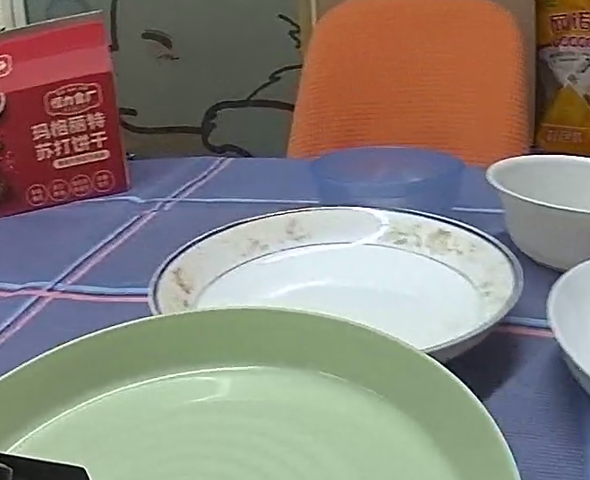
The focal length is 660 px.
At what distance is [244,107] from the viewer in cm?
165.0

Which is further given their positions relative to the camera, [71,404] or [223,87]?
[223,87]

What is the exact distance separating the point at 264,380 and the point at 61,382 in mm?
61

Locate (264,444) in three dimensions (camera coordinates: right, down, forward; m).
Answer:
(-0.008, 0.051, 0.164)

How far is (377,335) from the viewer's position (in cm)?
17.2

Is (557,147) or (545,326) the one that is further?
(557,147)

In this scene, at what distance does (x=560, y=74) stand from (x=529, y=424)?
113.9cm

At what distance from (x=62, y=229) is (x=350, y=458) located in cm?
40.0

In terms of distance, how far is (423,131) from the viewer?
0.97 metres

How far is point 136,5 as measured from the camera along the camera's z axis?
1.63m

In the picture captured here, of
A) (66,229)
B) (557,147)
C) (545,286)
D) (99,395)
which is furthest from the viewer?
(557,147)

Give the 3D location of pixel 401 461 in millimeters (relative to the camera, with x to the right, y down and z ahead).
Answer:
(25, 51, 149)

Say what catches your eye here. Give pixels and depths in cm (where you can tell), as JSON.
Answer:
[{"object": "floral-rimmed plate", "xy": [333, 279], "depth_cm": 36.1}, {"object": "white bowl", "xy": [579, 221], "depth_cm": 33.3}, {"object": "blue bowl", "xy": [387, 176]}]

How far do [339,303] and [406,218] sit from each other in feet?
0.24

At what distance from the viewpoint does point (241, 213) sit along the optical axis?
0.49 m

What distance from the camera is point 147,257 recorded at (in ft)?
1.40

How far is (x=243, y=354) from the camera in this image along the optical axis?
19.0 cm

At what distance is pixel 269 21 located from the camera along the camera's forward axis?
155.2cm
